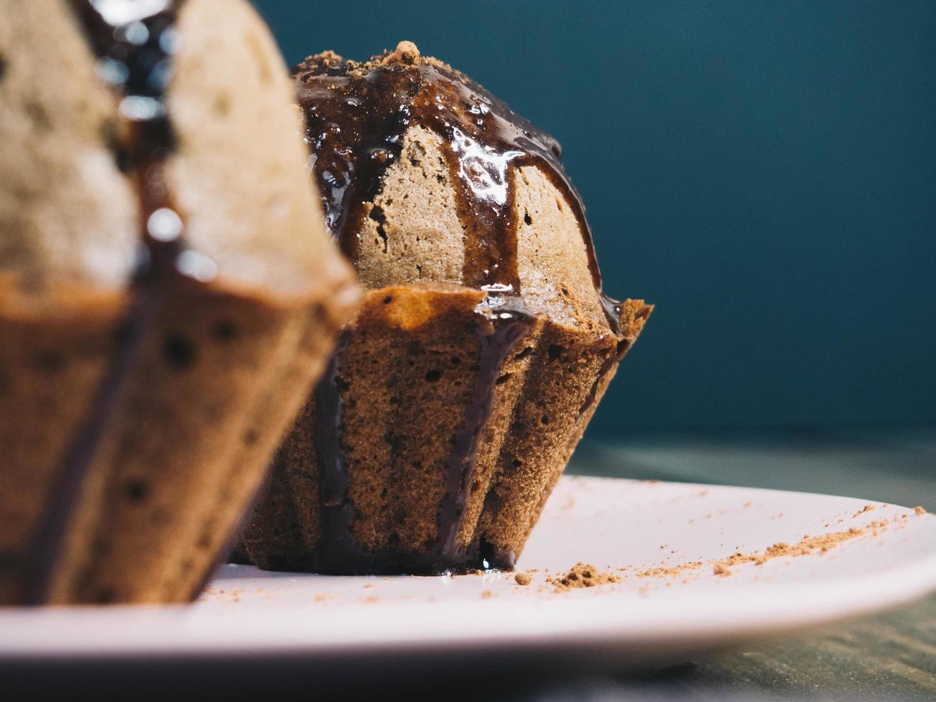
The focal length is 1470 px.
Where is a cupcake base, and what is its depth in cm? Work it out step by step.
Position in the image: (432, 436)
Edge pixels: (256, 562), (637, 301)
Size in pixels = √((637 − 256)² + (562 − 301)²) = 462 px
True size ≈ 6.4 cm
Depth = focal length × true size / size in pixels = 1470 × 6.4 / 462 = 20.4 cm
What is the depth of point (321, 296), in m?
0.14
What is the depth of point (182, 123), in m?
0.14
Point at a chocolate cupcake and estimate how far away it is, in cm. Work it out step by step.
Position in the image: (441, 330)
Edge pixels: (418, 570), (460, 76)
Size in pixels = √((460 − 418)² + (570 − 76)²) = 496 px
True size ≈ 6.8 cm
Depth = focal length × true size / size in pixels = 1470 × 6.8 / 496 = 20.2 cm
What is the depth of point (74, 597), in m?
0.14
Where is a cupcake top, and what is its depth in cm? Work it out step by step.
Position in the image: (447, 185)
Edge pixels: (295, 72), (618, 316)
Size in pixels = √((618 − 295)² + (316 − 72)²) = 405 px
True size ≈ 5.5 cm
Depth = focal length × true size / size in pixels = 1470 × 5.5 / 405 = 20.0 cm
